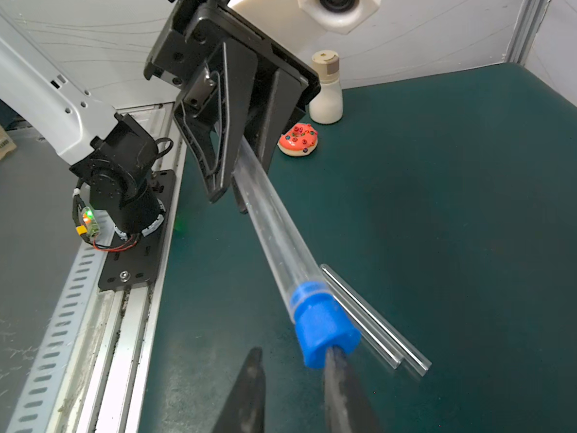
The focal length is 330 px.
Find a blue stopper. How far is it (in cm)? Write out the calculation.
Position in the image: (324, 329)
Edges: (298, 341), (347, 314)
Apparent size = √((347 − 298)² + (341 − 314)²) = 56 px
Physical size ≈ 1.6 cm
Distance from the camera = focal length × physical size ÷ apparent size = 330 × 1.6 ÷ 56 = 9.4 cm
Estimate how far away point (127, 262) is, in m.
0.43
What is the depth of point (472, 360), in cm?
33.2
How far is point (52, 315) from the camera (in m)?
0.40
